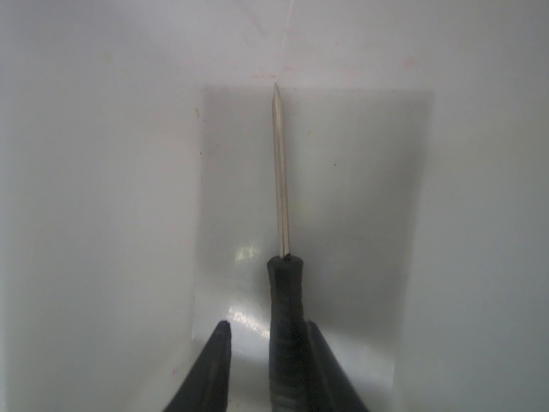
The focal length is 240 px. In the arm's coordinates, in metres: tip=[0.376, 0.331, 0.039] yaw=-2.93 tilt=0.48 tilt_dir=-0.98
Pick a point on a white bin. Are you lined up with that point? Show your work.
White bin: pixel (453, 95)
Going straight down, the gripper lands at: (277, 331)
Gap right in the picture ~ 0.067 m
Gap up in the picture ~ 0.089 m
Picture right, in the arm's axes = (cos(yaw), sin(yaw)) = (cos(-2.93), sin(-2.93)) = (-0.978, -0.210)
Picture up, in the arm's axes = (-sin(yaw), cos(yaw)) = (0.210, -0.978)
Move = gap right * picture right + gap up * picture up = 0.067 * (-0.978, -0.210) + 0.089 * (0.210, -0.978) = (-0.047, -0.101) m
Target = tip + move = (0.376, 0.331) + (-0.047, -0.101) = (0.329, 0.230) m
Length of the move = sqrt((-0.047)**2 + (-0.101)**2) = 0.111 m
Lined up (within 0.02 m)? 0.111 >= 0.02, so no
